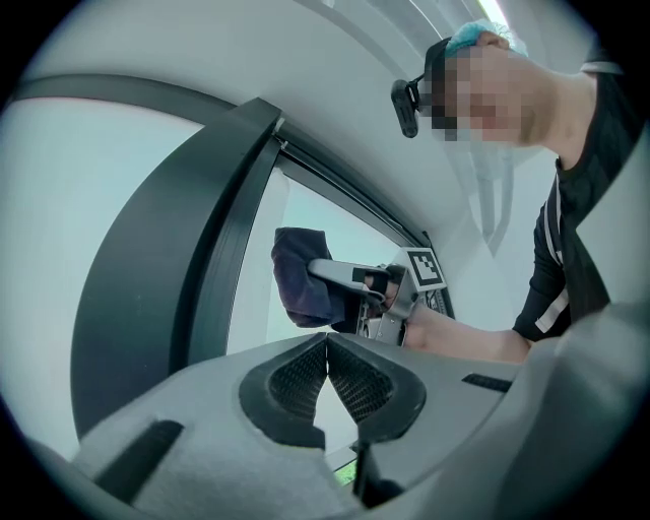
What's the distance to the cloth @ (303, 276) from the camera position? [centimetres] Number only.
18.9
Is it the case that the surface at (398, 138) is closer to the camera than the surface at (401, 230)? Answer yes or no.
yes
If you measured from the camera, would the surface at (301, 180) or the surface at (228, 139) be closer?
surface at (228, 139)
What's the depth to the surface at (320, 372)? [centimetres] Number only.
9.2
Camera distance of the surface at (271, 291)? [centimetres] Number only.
30.4
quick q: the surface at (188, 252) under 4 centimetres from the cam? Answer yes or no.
no
